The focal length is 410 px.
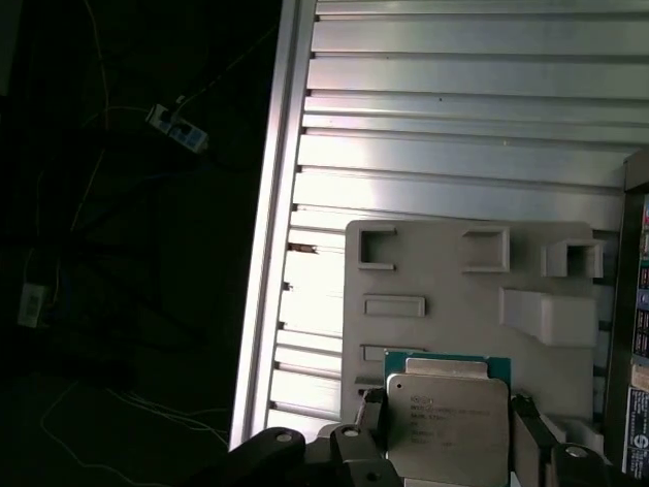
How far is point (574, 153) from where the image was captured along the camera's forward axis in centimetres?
36.2

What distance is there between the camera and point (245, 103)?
4.023 feet

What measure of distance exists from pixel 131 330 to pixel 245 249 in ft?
1.442

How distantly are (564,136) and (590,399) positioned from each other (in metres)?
0.229

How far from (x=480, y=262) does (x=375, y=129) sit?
0.526 ft

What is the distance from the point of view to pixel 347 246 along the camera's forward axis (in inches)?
15.24

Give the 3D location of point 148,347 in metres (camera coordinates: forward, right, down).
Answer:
(1.223, -0.533, 0.314)

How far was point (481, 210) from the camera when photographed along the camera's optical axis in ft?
1.226

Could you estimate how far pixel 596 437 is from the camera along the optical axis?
30.6 cm

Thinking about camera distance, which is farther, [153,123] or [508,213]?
[153,123]

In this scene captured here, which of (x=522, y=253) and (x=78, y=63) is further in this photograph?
(x=78, y=63)

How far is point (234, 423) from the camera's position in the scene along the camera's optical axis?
396 mm

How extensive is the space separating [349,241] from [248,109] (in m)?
0.958

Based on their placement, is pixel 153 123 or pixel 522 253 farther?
pixel 153 123

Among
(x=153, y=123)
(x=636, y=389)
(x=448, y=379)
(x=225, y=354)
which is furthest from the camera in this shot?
(x=153, y=123)

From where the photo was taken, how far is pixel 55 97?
4.404 feet

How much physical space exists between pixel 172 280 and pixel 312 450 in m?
1.199

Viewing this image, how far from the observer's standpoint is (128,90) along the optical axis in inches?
50.72

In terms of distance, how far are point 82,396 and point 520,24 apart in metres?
1.453

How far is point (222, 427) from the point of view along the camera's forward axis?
1.160 meters

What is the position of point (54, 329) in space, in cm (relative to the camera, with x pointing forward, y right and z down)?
(129.0, -86.5, 27.6)

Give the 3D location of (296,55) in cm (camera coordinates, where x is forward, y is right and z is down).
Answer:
(41.9, -2.8, -19.1)

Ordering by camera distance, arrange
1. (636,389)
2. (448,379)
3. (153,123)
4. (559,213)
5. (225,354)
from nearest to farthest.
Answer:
(448,379) < (636,389) < (559,213) < (225,354) < (153,123)
